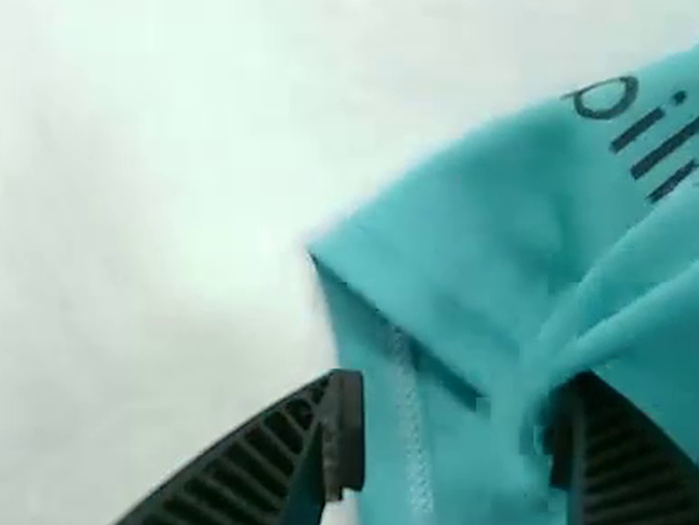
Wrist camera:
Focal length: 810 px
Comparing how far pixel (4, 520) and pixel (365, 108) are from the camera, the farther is pixel (4, 520).
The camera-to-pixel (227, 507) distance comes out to 10.0 cm.
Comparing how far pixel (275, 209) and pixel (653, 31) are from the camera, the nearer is pixel (653, 31).
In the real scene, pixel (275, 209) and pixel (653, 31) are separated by 9.3 cm, point to point.
